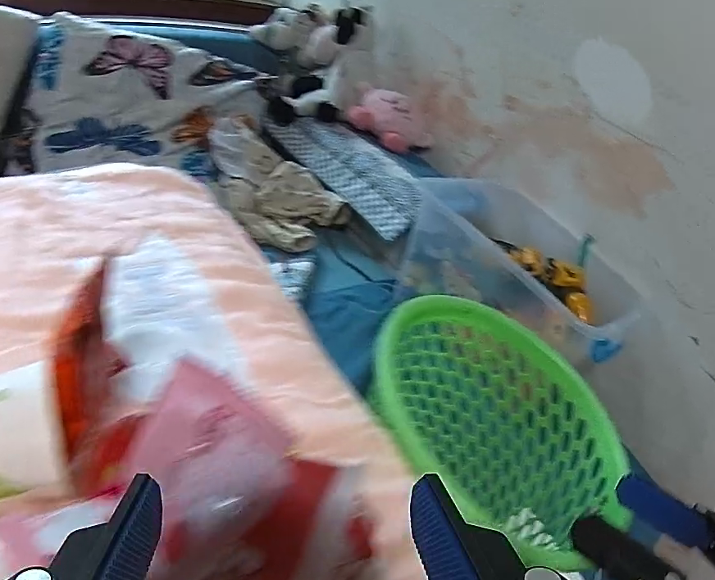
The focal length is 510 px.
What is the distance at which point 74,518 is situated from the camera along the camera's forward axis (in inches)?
6.02

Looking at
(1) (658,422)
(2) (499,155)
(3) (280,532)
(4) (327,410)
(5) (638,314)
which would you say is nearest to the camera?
(3) (280,532)

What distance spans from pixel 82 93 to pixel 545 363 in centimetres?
103.3

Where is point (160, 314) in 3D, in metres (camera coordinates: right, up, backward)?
(-0.143, -0.016, -0.349)

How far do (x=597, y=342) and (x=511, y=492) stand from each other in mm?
351

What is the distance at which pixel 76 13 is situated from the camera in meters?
1.139

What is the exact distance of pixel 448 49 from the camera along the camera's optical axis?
115.1 cm

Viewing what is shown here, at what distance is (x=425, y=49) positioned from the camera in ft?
3.955

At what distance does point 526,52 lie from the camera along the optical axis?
39.44 inches

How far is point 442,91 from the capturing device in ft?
3.918

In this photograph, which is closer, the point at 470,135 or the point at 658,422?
the point at 658,422

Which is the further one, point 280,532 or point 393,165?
point 393,165

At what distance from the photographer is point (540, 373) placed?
0.491 metres

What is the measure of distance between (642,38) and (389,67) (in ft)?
2.305

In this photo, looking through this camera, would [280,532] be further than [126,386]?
No

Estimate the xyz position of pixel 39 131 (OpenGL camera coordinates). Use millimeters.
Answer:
(-671, 373, -907)

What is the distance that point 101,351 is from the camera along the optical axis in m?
0.224

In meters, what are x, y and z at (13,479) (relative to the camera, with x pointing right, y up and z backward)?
(-0.148, -0.080, -0.170)

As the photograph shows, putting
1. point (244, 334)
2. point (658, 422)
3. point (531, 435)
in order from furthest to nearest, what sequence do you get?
point (658, 422) > point (531, 435) > point (244, 334)

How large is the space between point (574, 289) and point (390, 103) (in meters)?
0.625

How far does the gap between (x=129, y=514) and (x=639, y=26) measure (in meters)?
1.102

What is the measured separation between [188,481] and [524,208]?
1.034m

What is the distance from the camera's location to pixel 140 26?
43.97 inches
